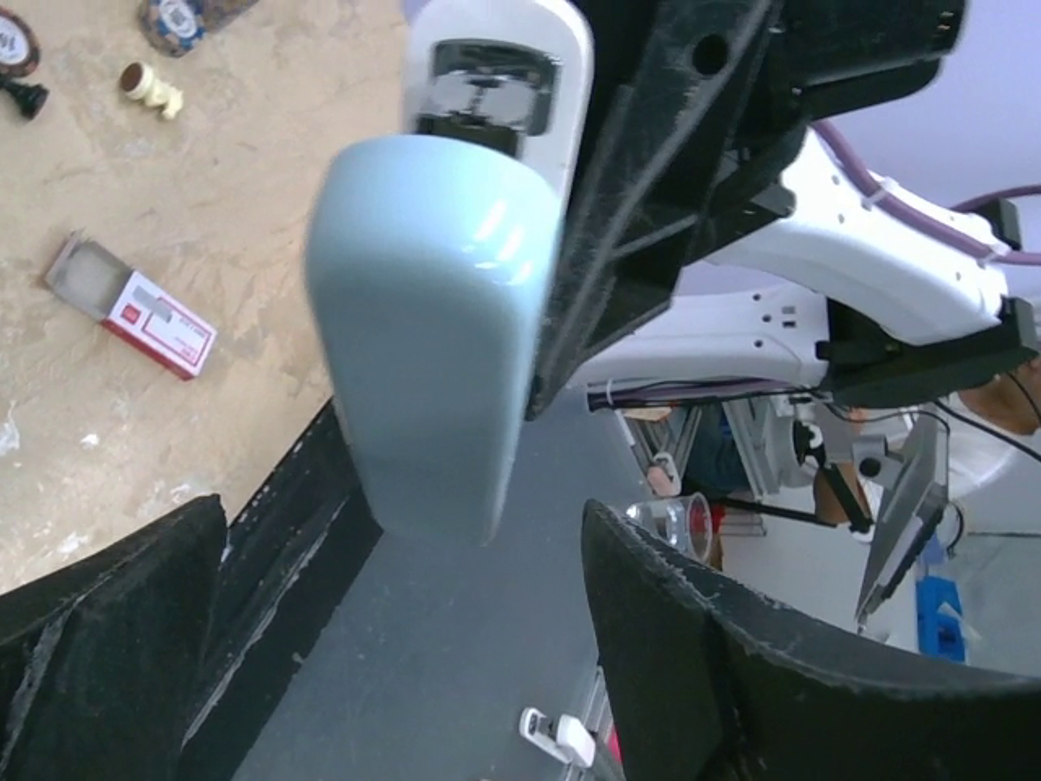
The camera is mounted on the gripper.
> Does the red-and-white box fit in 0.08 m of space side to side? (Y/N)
Y
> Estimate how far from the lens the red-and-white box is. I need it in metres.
0.420 m
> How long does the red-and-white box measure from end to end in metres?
0.105 m
